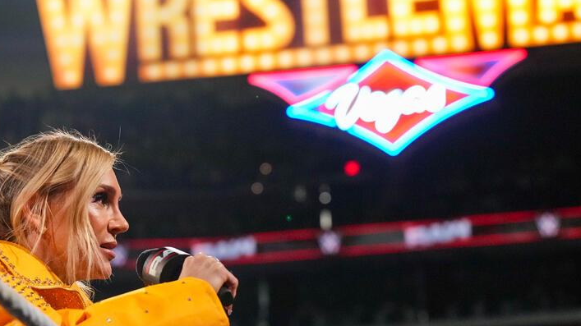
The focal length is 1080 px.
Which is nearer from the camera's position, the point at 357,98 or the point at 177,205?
the point at 357,98

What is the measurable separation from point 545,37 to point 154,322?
9.88 metres

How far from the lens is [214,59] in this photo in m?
11.3

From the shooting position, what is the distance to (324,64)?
36.3 feet

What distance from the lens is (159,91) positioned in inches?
455

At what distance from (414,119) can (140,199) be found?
9752mm

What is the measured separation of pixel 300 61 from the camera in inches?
436

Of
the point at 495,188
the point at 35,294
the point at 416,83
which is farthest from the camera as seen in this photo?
the point at 495,188

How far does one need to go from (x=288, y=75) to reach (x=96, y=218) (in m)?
9.44

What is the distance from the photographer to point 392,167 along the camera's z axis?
20.4 metres

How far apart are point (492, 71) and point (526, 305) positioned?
8.50 m

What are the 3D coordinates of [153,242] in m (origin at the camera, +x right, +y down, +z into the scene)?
(-2.32, 1.35, 18.16)

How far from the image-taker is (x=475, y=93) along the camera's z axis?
1096 centimetres

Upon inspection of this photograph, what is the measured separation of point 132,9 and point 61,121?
8.09m

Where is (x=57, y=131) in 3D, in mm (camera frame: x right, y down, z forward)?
(-447, -60, 2054)

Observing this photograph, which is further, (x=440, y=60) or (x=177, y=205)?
(x=177, y=205)

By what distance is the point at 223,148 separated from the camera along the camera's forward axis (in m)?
20.1

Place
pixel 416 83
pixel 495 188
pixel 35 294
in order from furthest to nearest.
pixel 495 188 → pixel 416 83 → pixel 35 294

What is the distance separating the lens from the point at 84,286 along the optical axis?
2.15 m

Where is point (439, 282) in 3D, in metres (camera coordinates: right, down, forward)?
(2.65, 2.14, 19.22)

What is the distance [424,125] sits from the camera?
10822 mm

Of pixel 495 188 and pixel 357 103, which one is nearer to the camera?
pixel 357 103

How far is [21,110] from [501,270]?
9.17 metres
